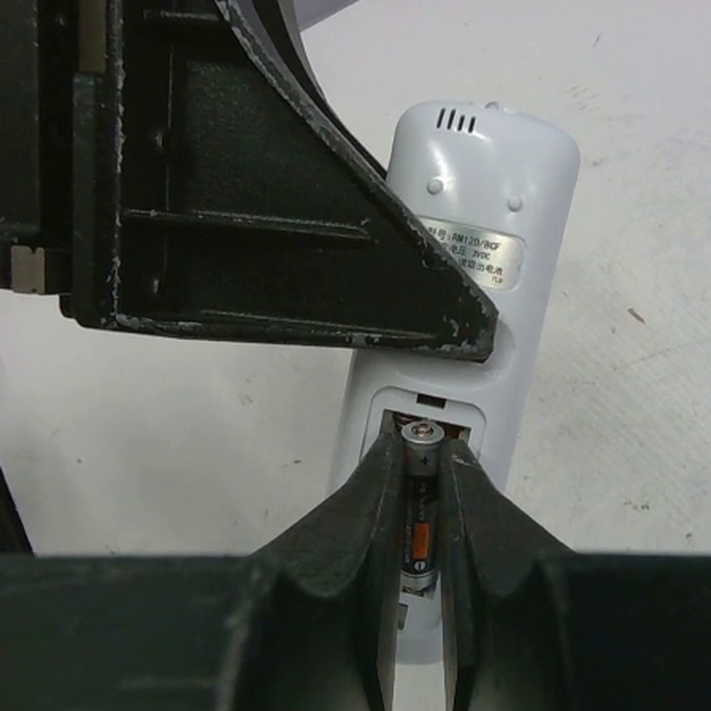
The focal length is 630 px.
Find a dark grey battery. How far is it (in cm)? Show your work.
Pixel: (424, 434)
Opposite edges: (422, 421), (422, 592)
Size in pixels = 592 - 421 = 171 px
Actual size ≈ 4.1 cm
Depth = focal length × actual size / size in pixels = 630 × 4.1 / 171 = 15.1 cm
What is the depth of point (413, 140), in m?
0.145
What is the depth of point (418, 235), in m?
0.132
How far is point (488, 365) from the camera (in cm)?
14.4
